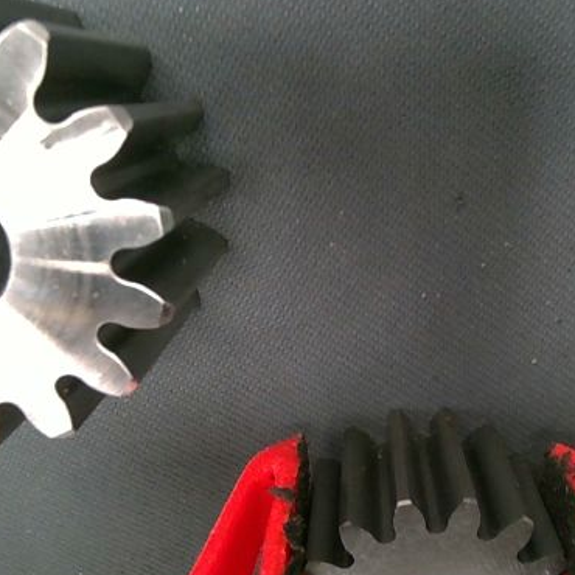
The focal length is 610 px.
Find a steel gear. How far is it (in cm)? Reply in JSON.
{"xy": [439, 518], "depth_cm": 8.0}
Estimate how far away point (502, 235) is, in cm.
9.3
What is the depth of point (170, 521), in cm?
11.3
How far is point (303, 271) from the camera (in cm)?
9.5
